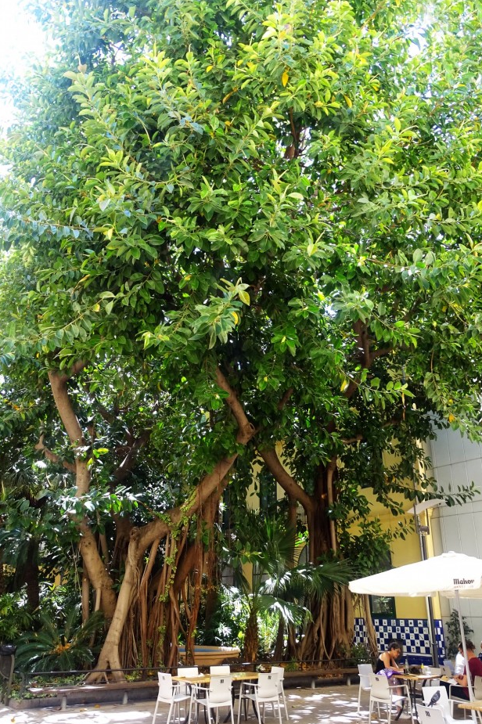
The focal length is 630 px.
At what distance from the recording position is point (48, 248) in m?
7.89

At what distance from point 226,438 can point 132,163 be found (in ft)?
14.5

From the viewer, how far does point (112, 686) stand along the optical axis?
9.63 m

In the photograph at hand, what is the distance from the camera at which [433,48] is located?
8.97 m

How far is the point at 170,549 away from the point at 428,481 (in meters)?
5.32

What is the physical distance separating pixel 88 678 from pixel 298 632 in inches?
187

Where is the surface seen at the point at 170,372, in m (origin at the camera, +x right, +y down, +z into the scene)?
(-1.04, 0.15, 9.43)

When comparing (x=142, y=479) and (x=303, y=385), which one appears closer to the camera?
(x=303, y=385)

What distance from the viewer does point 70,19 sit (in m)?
8.25

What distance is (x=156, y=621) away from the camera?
35.6ft

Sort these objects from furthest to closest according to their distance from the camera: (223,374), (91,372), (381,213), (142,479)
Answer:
(142,479), (91,372), (223,374), (381,213)

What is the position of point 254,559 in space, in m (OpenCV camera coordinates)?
(0.26, 3.68, 11.71)

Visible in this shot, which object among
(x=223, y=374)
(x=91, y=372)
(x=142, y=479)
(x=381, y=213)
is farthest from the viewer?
(x=142, y=479)

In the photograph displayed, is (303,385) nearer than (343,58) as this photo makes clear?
No

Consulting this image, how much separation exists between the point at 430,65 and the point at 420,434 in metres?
6.75

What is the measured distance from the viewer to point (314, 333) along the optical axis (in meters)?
7.87

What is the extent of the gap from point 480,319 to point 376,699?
511cm

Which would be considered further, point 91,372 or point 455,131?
point 91,372

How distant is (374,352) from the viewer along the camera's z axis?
10711 mm

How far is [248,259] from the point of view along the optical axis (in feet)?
23.2

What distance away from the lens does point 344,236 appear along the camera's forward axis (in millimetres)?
8064

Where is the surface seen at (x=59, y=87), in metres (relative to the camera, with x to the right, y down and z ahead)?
(-2.40, -3.63, 8.43)

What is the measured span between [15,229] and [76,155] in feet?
3.76
